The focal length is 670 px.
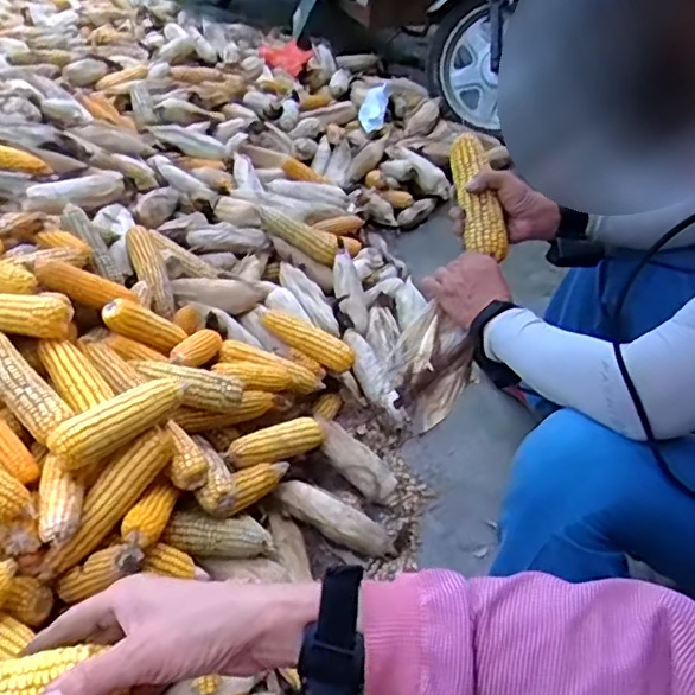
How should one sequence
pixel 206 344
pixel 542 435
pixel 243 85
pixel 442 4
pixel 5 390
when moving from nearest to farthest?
pixel 542 435 < pixel 5 390 < pixel 206 344 < pixel 243 85 < pixel 442 4

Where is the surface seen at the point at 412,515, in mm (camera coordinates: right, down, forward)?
(101, 262, 1041)

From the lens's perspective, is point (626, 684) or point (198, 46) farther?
point (198, 46)

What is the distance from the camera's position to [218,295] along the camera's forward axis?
3.805ft

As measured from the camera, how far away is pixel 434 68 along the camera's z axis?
2.33m

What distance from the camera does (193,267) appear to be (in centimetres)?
119.9

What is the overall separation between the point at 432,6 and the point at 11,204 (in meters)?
1.74

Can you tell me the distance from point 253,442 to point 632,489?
0.54 meters

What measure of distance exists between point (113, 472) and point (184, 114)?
1.23 metres

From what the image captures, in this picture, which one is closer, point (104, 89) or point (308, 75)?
point (104, 89)

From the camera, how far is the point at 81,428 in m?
0.74

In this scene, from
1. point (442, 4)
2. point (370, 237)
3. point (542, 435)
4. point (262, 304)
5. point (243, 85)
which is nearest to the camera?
point (542, 435)

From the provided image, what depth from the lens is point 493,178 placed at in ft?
2.70

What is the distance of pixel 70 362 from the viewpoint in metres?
0.87

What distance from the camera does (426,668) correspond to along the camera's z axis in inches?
13.83

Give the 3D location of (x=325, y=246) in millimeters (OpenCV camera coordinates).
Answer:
(-45, -206, 1354)

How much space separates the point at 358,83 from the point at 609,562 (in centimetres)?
190.8

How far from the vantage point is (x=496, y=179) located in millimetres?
823

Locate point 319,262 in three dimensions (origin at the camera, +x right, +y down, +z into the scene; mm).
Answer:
(-57, -174, 1367)

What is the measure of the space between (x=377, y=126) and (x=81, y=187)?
1.01 meters

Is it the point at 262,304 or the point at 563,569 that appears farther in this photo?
the point at 262,304

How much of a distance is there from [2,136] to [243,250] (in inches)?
20.11

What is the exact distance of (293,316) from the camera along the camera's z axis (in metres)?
1.20
